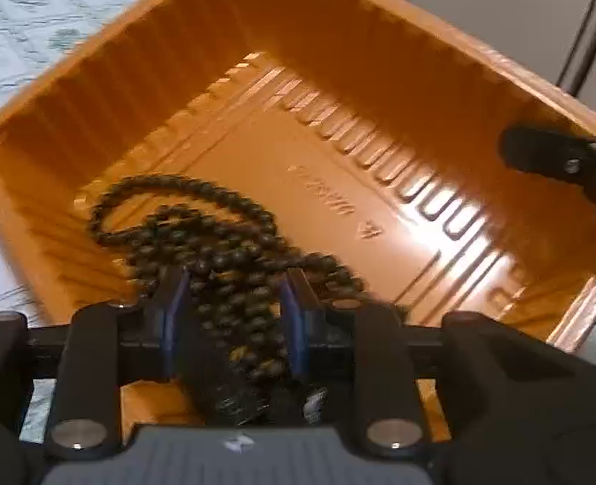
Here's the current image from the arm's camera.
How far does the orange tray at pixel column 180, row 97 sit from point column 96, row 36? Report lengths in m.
0.063 m
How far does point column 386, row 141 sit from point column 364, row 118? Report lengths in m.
0.019 m
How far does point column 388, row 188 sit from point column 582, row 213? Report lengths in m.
0.096 m
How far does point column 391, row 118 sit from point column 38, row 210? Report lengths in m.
0.181 m
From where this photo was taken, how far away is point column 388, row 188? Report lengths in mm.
261 mm
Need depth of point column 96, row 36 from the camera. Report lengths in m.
0.258 m
